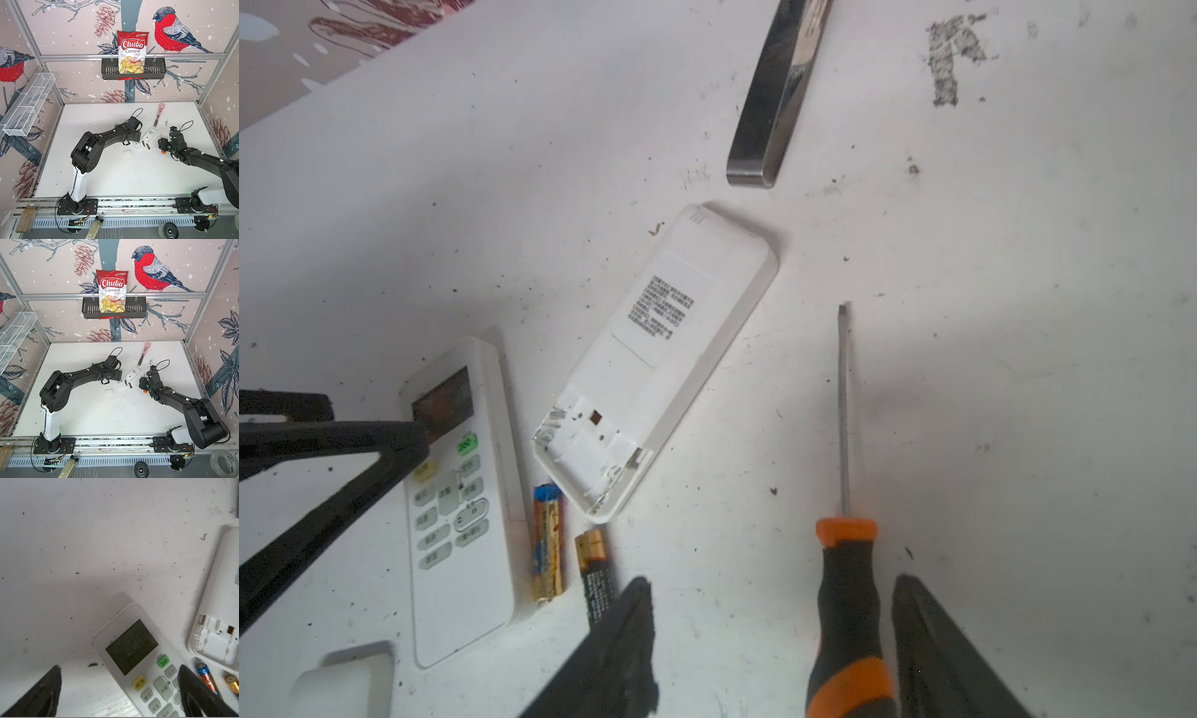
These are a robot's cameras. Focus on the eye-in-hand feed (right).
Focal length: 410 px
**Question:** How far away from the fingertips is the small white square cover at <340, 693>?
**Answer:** 22.3 centimetres

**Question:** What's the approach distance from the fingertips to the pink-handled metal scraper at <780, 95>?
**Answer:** 15.1 centimetres

